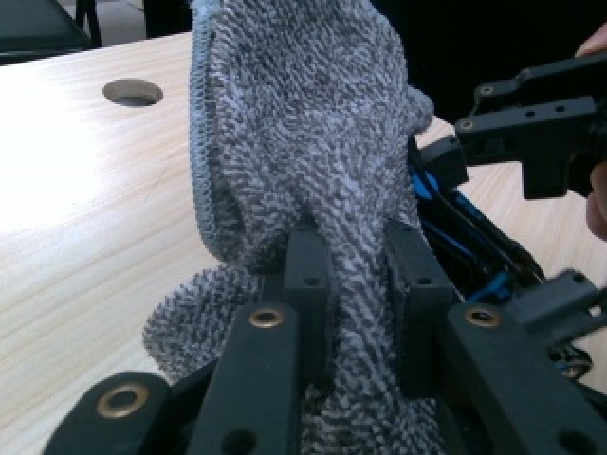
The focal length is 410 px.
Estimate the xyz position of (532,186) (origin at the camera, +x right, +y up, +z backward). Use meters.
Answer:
(0.103, 0.018, -0.182)

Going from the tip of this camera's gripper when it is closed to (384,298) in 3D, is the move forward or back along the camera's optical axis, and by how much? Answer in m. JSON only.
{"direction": "back", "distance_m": 0.029}

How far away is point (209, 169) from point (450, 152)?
102 millimetres

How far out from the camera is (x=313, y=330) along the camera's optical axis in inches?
3.00

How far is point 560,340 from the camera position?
0.112 metres

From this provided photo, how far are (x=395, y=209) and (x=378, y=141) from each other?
18 millimetres

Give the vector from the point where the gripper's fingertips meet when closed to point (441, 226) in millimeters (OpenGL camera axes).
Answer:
(30, 8, -12)

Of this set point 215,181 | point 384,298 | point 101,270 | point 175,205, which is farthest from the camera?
point 175,205

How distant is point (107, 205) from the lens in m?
0.269

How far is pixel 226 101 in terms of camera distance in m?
0.098

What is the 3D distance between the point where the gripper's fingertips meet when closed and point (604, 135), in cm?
10.7

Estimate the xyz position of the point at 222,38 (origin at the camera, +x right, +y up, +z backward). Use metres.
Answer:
(-0.020, 0.046, -0.100)

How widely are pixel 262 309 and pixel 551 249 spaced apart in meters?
0.346

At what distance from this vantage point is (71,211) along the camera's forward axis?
25.9 centimetres

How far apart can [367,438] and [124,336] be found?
16.9 centimetres

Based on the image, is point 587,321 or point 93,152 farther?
point 93,152

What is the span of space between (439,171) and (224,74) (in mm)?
98

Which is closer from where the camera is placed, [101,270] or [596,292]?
[596,292]

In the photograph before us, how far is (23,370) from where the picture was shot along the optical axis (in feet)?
0.619

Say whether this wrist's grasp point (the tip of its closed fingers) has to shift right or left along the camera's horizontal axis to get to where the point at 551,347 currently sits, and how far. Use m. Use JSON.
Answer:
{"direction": "right", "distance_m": 0.057}

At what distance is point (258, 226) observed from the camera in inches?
3.85

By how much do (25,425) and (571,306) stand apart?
0.210m

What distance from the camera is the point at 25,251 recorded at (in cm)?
23.2

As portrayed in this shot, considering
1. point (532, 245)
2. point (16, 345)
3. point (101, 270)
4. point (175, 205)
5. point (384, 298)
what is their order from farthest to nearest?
point (532, 245), point (175, 205), point (101, 270), point (16, 345), point (384, 298)

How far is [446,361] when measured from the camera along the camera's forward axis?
73 mm

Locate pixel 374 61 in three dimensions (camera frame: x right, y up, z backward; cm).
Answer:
(2.0, 4.7, -11.6)
